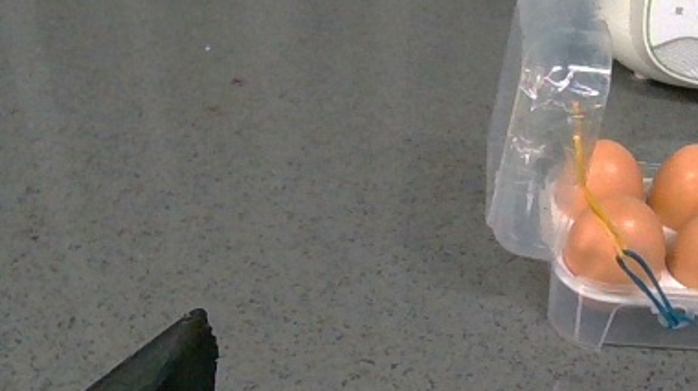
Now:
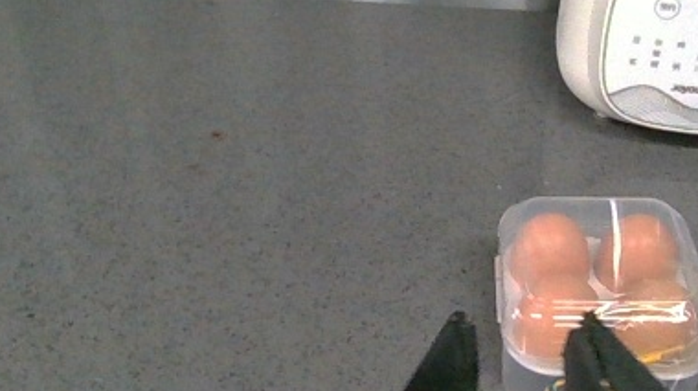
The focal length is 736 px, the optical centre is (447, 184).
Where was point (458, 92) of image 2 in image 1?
[489, 52]
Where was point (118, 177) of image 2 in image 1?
[133, 115]
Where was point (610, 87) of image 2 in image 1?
[654, 39]
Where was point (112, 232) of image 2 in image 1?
[125, 164]
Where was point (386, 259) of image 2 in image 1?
[418, 198]
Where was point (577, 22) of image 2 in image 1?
out of view
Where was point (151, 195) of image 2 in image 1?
[167, 132]
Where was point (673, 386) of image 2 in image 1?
out of view
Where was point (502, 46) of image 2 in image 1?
hidden
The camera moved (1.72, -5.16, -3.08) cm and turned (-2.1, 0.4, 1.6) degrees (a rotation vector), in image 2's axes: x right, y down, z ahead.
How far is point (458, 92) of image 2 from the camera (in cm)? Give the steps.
Match in image 1: (489, 52)
Lens distortion: small
With the camera's turn undone = (489, 52) rotated by (2.1, -0.4, -1.6) degrees = (480, 23)
Shift in y = 23 − 92 = -69 px
Pixels from centre = 23 − 184 = -161 px
Depth = (focal length × move down − pixels from centre × move ahead) / shift = (736 × (-5.16) − (-161) × (-3.08)) / (-69) = (-3797.76 − 495.88) / (-69) = -4293.64 / (-69) = 62.2 cm
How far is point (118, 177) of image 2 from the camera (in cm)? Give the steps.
Match in image 1: (133, 115)
Lens distortion: small
With the camera's turn undone = (133, 115) rotated by (2.1, -0.4, -1.6) degrees = (123, 96)
Shift in y = 96 − 177 = -81 px
Pixels from centre = 96 − 184 = -88 px
Depth = (focal length × move down − pixels from centre × move ahead) / shift = (736 × (-5.16) − (-88) × (-3.08)) / (-81) = (-3797.76 − 271.04) / (-81) = -4068.8 / (-81) = 50.2 cm
